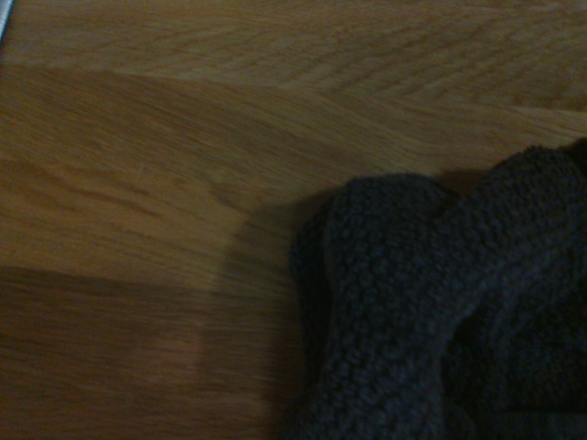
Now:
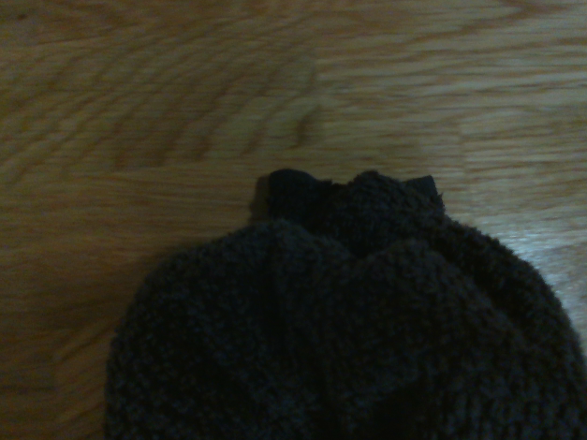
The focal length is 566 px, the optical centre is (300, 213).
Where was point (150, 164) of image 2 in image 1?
[570, 107]
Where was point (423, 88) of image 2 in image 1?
out of view
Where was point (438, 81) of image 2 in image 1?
out of view
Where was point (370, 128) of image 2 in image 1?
out of view
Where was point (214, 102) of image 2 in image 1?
out of view
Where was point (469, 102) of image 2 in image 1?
out of view
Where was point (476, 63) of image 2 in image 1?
out of view
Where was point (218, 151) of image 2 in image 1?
out of view
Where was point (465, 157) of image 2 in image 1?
out of view
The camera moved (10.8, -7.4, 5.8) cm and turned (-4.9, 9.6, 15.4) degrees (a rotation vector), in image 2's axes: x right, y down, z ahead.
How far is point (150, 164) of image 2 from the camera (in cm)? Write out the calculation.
Same point in image 1: (570, 107)
Lens distortion: small
Corrected for the turn = (570, 107) rotated by (4.9, -9.6, -15.4) degrees = (425, 10)
Parallax in x = 425 - 150 = 275 px
Pixels from centre = 425 - 300 = 125 px
Depth = (focal length * move right - pixels from centre * move ahead) / parallax = (566 * 10.8 - 125 * 5.8) / 275 = (6112.8 - 725) / 275 = 5387.8 / 275 = 19.6 cm
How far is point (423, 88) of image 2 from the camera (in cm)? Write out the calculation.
Same point in image 1: out of view, so can't triangulate
Estimated depth ~ 20.5 cm
